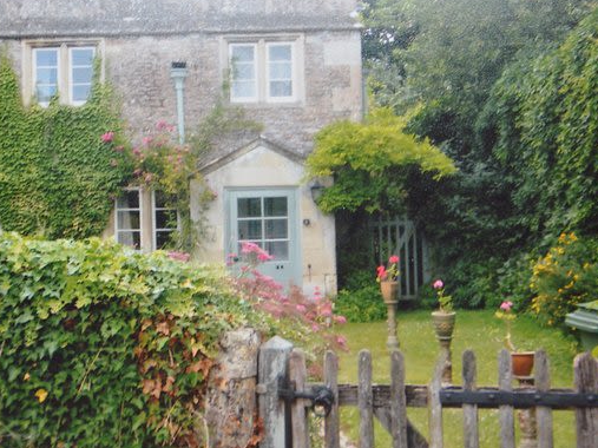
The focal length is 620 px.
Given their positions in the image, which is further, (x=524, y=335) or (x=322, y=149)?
(x=322, y=149)

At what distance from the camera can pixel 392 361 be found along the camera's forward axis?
3.06m

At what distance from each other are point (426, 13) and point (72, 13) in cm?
837

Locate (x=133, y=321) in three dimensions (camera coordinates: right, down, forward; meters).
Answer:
(-0.86, 0.51, 3.23)

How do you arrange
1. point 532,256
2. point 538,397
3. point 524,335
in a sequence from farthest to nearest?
point 532,256 → point 524,335 → point 538,397

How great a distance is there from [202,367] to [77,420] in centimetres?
72

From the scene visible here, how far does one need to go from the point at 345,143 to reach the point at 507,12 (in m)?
5.51

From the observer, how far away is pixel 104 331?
321 centimetres

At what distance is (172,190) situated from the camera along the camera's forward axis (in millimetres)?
12547

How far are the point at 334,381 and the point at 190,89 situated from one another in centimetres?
1131

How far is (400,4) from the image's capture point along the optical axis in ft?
54.1

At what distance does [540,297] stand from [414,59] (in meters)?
9.50

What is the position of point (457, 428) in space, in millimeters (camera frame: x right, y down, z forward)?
(1339, 1736, 5348)

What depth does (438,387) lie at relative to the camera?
3.03m

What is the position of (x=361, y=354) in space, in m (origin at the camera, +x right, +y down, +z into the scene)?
(0.31, 0.64, 3.09)

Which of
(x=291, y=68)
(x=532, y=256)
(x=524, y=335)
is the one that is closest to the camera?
(x=524, y=335)

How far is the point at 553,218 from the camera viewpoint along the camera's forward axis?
10055 mm

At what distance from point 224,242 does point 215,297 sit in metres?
9.29

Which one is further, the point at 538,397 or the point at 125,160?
the point at 125,160

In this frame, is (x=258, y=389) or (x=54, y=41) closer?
(x=258, y=389)

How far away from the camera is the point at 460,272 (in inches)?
525

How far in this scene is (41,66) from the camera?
1359cm

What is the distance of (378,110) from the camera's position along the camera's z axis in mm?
13055
